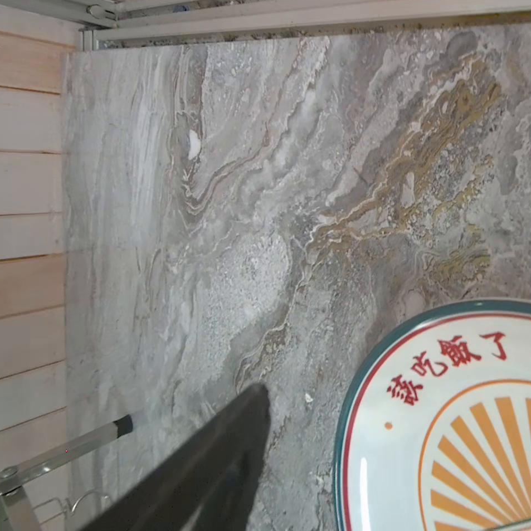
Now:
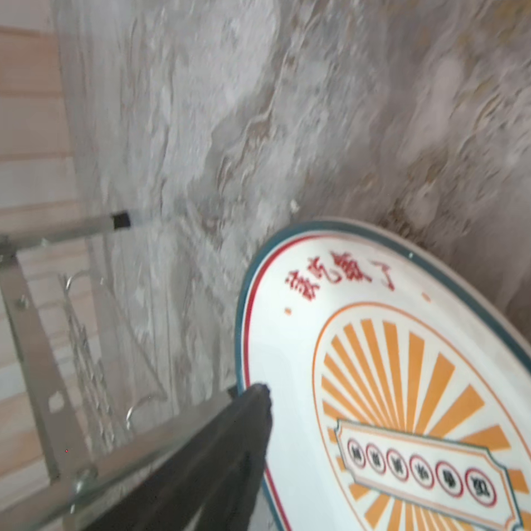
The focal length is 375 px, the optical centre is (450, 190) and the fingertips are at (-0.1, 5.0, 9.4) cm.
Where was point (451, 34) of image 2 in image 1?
[413, 279]
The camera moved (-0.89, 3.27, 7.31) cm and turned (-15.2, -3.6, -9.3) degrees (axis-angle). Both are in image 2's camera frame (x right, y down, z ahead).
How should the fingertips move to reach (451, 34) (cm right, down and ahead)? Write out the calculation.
Match in image 1: (413, 279)
Lens distortion: small, but non-square pixels can throw off triangulation
Depth by eye ≈ 11.1 cm
Right of the camera ≈ 0.1 cm
Down from the camera ≈ -4.3 cm
Offset = (right, down, depth) - fingertips = (0.1, -4.3, 11.1) - (-0.1, 5.0, 9.4) = (0.2, -9.3, 1.7) cm
Between the fingers? no
